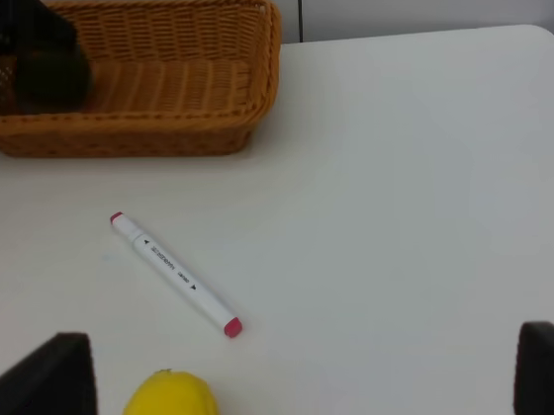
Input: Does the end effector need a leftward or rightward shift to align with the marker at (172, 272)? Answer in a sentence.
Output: To line up with the marker at (172, 272), the gripper must shift left.
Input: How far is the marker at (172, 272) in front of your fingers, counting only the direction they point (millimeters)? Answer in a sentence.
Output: Ignoring sideways offset, the marker at (172, 272) is ahead of the fingertips along the approach axis by 286 millimeters.
